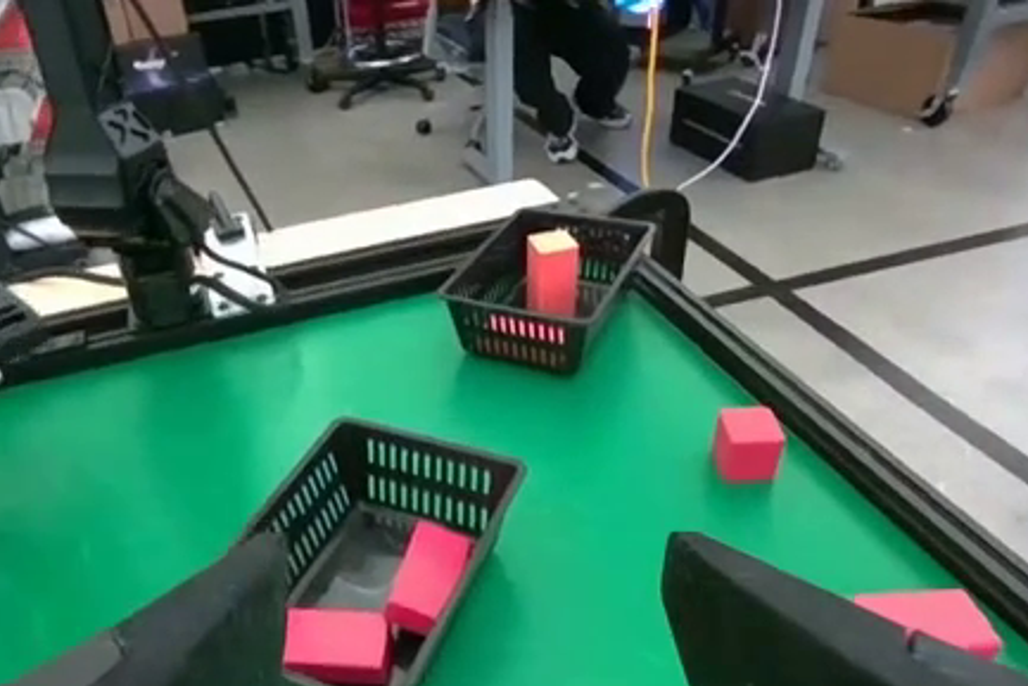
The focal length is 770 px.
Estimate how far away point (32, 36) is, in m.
0.472
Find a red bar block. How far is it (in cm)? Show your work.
Position in the image: (433, 568)
Edges: (401, 568), (453, 590)
Size in the image = sqrt((453 - 401)^2 + (590 - 568)^2) = 56 px
Real size ≈ 2.8 cm
Depth = focal length * real size / size in the image = 770 * 2.8 / 56 = 38.5 cm
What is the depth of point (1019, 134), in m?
2.883
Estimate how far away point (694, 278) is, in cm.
227.5
